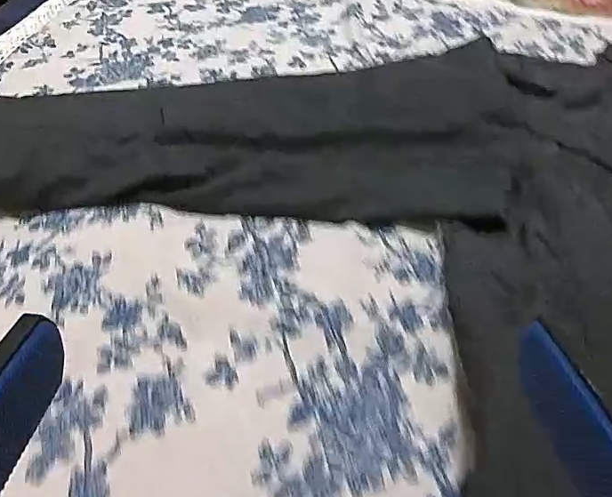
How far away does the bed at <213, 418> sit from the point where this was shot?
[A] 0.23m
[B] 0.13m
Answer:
A
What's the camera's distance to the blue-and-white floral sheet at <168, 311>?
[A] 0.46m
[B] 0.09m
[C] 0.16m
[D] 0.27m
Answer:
D
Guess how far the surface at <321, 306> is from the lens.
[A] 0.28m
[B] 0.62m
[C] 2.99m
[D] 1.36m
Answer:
A
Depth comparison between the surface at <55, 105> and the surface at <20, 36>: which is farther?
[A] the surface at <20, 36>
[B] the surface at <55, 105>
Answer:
A
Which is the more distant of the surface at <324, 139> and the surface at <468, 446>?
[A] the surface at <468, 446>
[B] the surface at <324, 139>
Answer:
B
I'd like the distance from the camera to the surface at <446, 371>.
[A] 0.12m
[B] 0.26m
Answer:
B
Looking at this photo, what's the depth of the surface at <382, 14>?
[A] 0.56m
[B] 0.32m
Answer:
A
